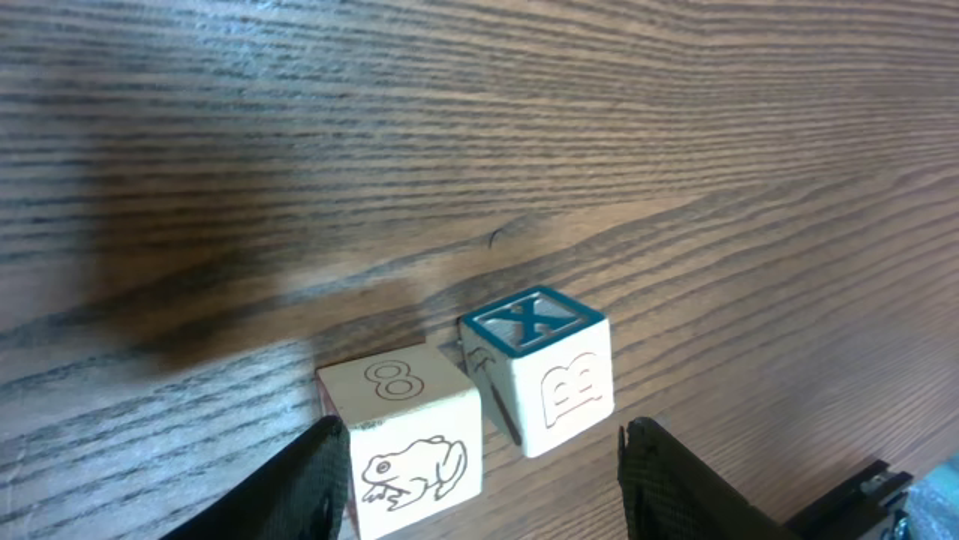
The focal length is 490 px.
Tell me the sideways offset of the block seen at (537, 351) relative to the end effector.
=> 0.6 inches right.
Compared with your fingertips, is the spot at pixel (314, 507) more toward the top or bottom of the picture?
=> Bottom.
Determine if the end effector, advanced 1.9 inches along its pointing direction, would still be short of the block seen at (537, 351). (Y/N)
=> N.
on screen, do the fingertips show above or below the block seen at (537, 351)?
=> Below.
